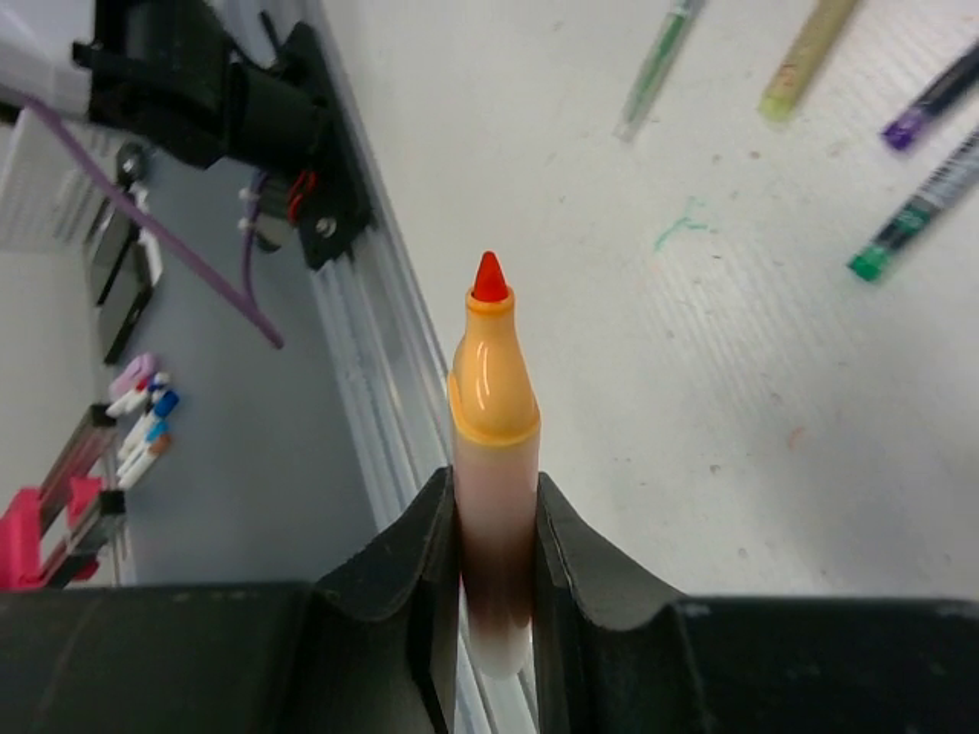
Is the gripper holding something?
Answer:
Yes, it is holding a marker.
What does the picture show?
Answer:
A dark gripper holds an orange and white marker with a red tip above a white surface with more markers on it.
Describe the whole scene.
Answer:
A dark two-fingered gripper holds an orange and white marker over the edge of a white tabletop marked with a few coloured scribbles. Several other markers lie on the table at the upper right. On the left, beyond the table edge, are a black mechanical device, a purple cable and some blurry colourful items.
The orange marker at x=493, y=402 — how wide is it in reality?
Answer:
14 millimetres
